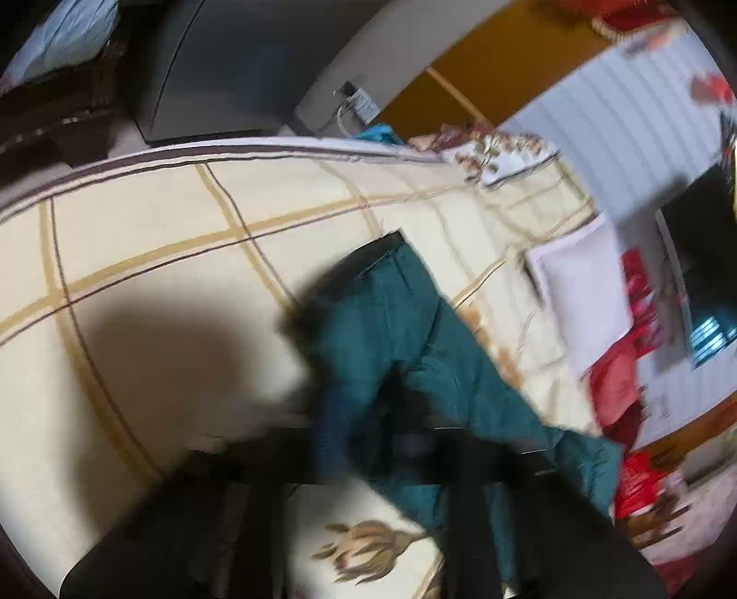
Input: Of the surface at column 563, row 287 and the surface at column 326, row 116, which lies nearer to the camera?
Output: In the comparison between the surface at column 563, row 287 and the surface at column 326, row 116, the closer to the camera is the surface at column 563, row 287.
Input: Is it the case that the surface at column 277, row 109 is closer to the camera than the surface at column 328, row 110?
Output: yes
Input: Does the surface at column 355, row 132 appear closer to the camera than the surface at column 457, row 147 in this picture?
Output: no
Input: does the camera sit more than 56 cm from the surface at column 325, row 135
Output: yes
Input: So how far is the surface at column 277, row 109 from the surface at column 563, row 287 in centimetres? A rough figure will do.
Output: The surface at column 277, row 109 and the surface at column 563, row 287 sit about 106 cm from each other.
